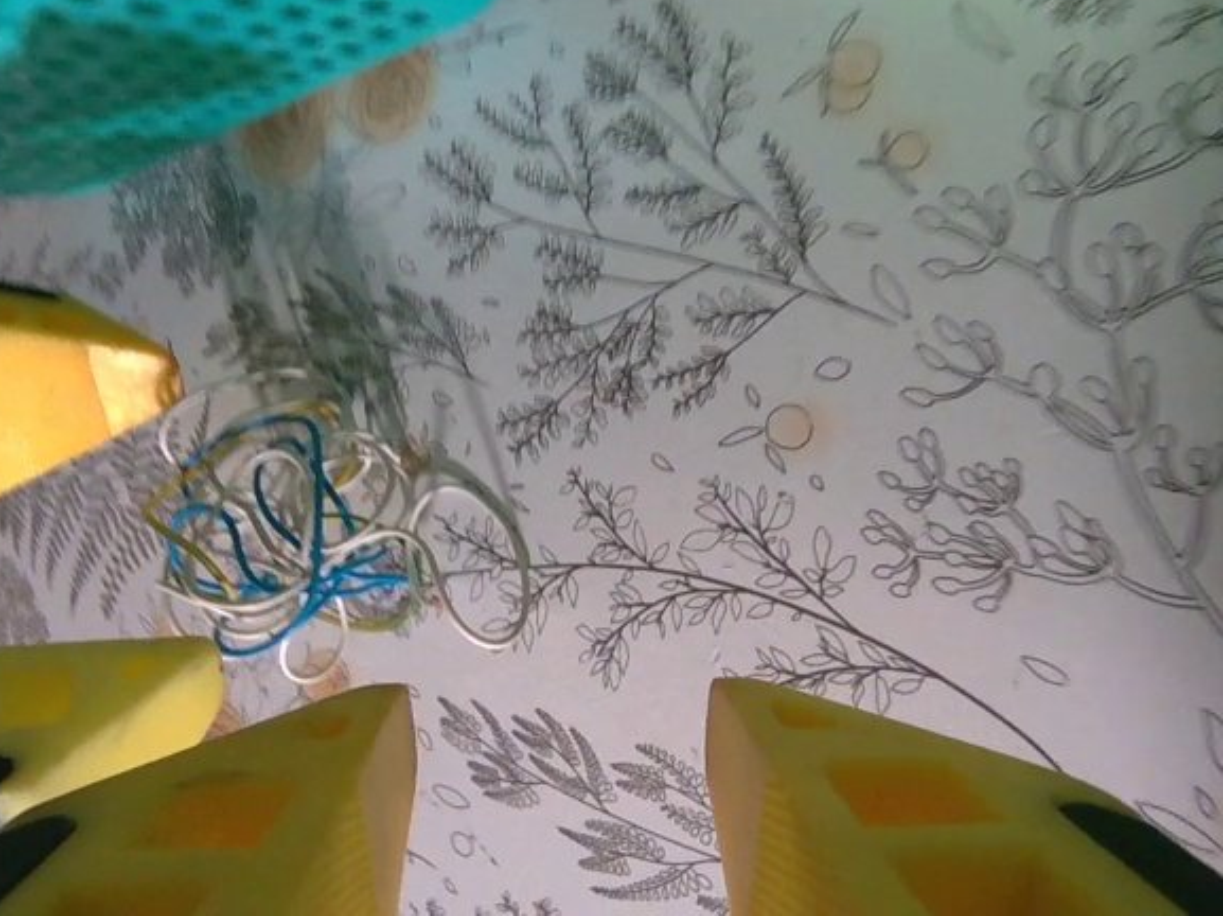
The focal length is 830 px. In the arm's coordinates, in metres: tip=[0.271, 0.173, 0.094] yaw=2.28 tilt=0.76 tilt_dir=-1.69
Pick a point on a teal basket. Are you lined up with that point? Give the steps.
Teal basket: pixel (62, 41)
Going straight down, the gripper lands at: (782, 618)
Offset right in the picture ≈ -0.099 m
Offset up in the picture ≈ 0.109 m
Picture right, in the arm's axes = (cos(yaw), sin(yaw)) = (cos(2.28), sin(2.28)) = (-0.651, 0.759)
Picture up, in the arm's axes = (-sin(yaw), cos(yaw)) = (-0.759, -0.651)
Move = offset right × picture right + offset up × picture up = -0.099 × (-0.651, 0.759) + 0.109 × (-0.759, -0.651) = (-0.018, -0.146) m
Target = tip + move = (0.271, 0.173) + (-0.018, -0.146) = (0.253, 0.027) m
Length of the move = √((-0.018)² + (-0.146)²) = 0.147 m
Lined up (within 0.02 m)? 0.147 ≥ 0.02, so no
